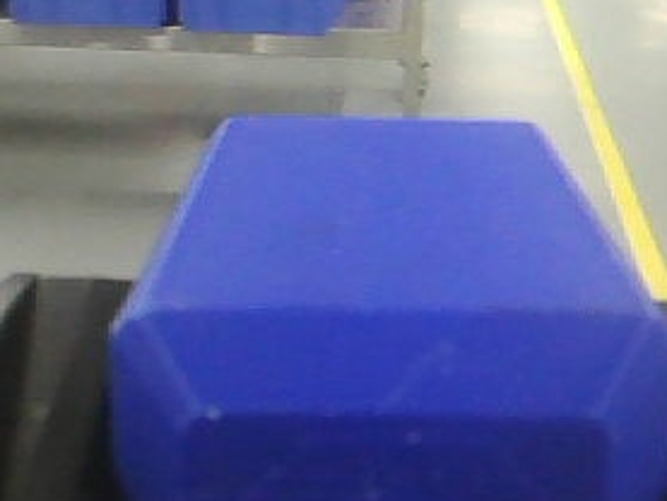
(1) checking depth order, pixel (437, 184) or the different blue block at (396, 381) nearer the camera?
Solution: The different blue block at (396, 381)
(2) checking depth order, pixel (1, 196) or pixel (294, 475) nearer the camera?
Solution: Pixel (294, 475)
(3) checking depth order, pixel (429, 470) or pixel (270, 85) nearer the camera?
Solution: Pixel (429, 470)
(4) How far is the different blue block at (396, 381) located from pixel (429, 470)? (Unit: cm)
Solution: 0.6 cm
(5) What distance is pixel (333, 391) from the camera at? (Unit: cm)
Solution: 8.5 cm
(6) How far does pixel (1, 196) sit from pixel (437, 184)? (Unit: cm)
Solution: 265.5 cm
